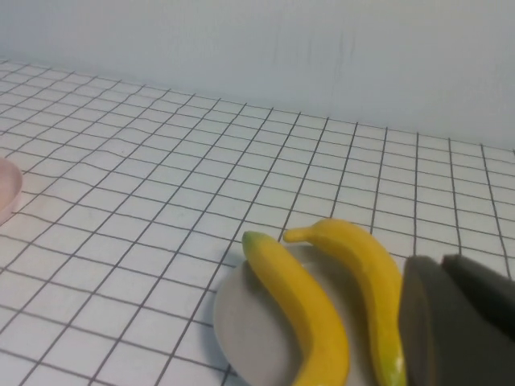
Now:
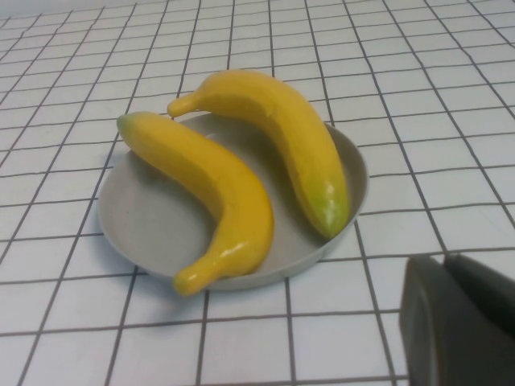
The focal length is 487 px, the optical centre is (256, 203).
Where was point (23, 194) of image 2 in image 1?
[155, 266]
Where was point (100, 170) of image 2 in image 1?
[216, 264]
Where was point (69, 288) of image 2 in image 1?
[177, 366]
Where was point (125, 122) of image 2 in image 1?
[249, 240]
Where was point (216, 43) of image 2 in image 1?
[331, 170]
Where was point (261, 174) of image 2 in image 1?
[344, 315]
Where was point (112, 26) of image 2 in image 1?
[249, 125]
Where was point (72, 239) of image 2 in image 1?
[186, 321]
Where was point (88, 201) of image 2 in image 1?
[203, 290]
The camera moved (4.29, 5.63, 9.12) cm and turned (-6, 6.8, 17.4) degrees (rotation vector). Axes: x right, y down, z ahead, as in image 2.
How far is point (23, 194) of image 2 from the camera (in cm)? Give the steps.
In image 1: (155, 266)
Lens distortion: small
Without the rotation = (155, 266) rotated by (6, -6.8, -17.4) degrees = (112, 253)
Parallax in x = 112 - 23 = 89 px
Pixels from centre = 112 - 256 = -144 px
Depth = (focal length * move right - pixels from centre * move ahead) / parallax = (487 * 4.29 - (-144) * 9.12) / 89 = (2089.23 - (-1313.28)) / 89 = 3402.51 / 89 = 38.2 cm
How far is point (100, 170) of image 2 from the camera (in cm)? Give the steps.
In image 1: (216, 264)
Lens distortion: small
Without the rotation = (216, 264) rotated by (6, -6.8, -17.4) degrees = (171, 232)
Parallax in x = 171 - 100 = 71 px
Pixels from centre = 171 - 256 = -85 px
Depth = (focal length * move right - pixels from centre * move ahead) / parallax = (487 * 4.29 - (-85) * 9.12) / 71 = (2089.23 - (-775.2)) / 71 = 2864.43 / 71 = 40.3 cm
